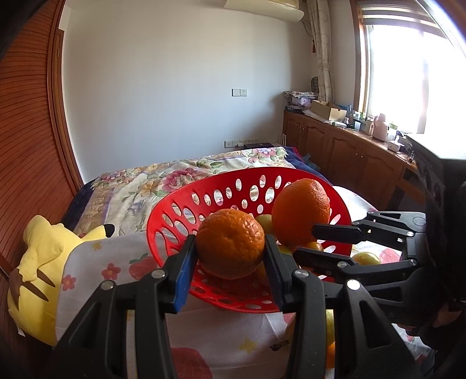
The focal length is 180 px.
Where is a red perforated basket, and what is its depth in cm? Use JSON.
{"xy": [250, 190], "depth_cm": 30.7}
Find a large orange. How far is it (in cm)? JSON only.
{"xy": [230, 240], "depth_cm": 9.9}
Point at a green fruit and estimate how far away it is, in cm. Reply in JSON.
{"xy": [366, 258], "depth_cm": 19.0}
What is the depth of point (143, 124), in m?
1.594
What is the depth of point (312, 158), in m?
1.742
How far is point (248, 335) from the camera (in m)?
0.161
